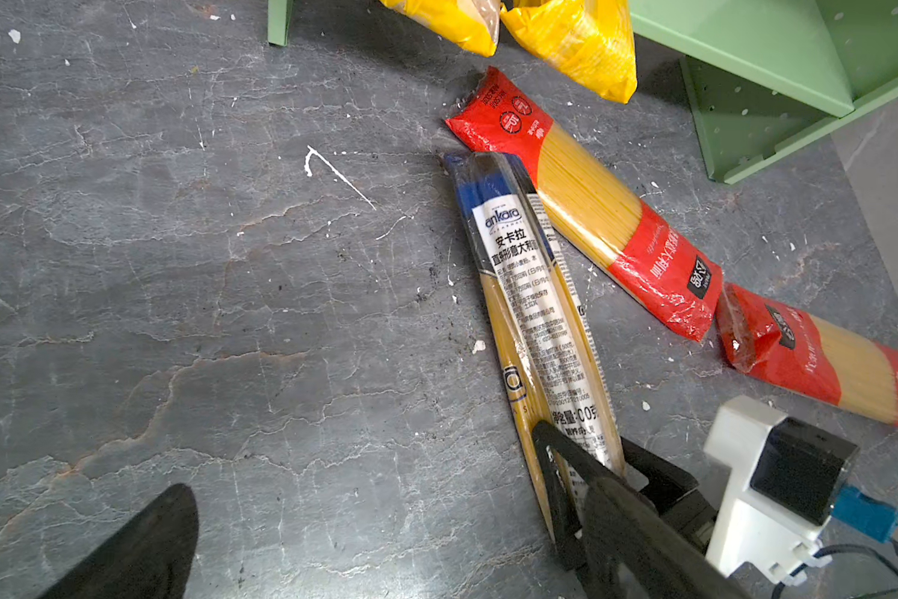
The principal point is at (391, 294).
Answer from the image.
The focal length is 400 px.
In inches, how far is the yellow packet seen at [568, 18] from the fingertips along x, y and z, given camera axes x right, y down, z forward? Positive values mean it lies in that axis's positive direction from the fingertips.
3.6, -6.9, 4.5
